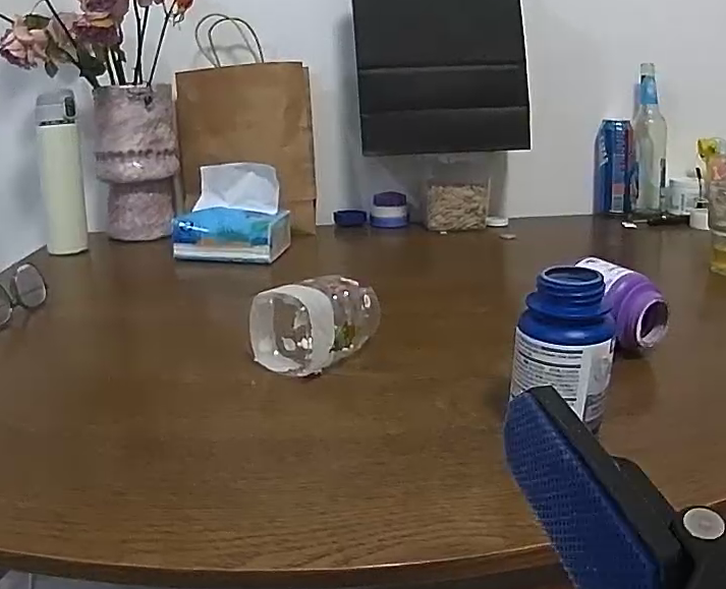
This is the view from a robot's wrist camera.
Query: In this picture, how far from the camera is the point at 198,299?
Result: 65 cm.
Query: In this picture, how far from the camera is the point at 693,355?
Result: 49 cm.
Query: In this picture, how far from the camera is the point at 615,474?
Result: 9 cm.
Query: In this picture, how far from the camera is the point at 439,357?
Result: 51 cm.
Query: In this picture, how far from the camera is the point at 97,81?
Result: 84 cm.
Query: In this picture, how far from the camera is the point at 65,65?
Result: 86 cm.
